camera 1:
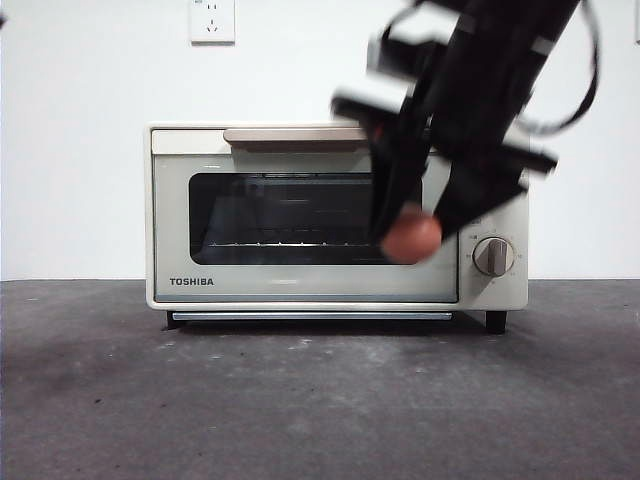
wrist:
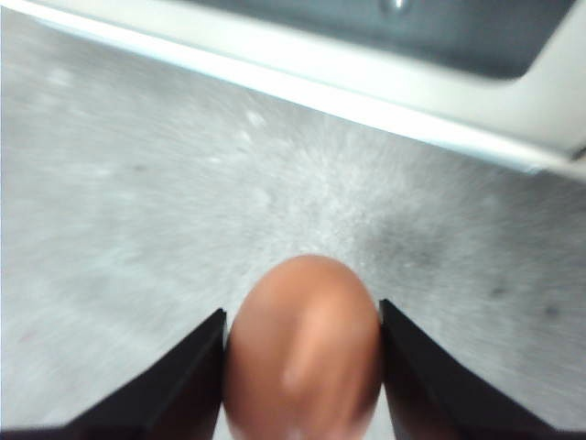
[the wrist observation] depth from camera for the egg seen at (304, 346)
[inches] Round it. ~4 inches
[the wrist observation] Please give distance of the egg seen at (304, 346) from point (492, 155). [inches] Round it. ~5 inches
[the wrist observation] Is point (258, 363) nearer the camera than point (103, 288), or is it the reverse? Point (258, 363)
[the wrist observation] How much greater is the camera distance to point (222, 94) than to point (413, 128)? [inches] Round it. ~2 inches
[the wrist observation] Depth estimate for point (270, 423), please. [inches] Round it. ~3 inches
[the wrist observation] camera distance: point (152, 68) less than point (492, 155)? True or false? False
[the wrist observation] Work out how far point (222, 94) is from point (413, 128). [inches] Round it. ~4 inches
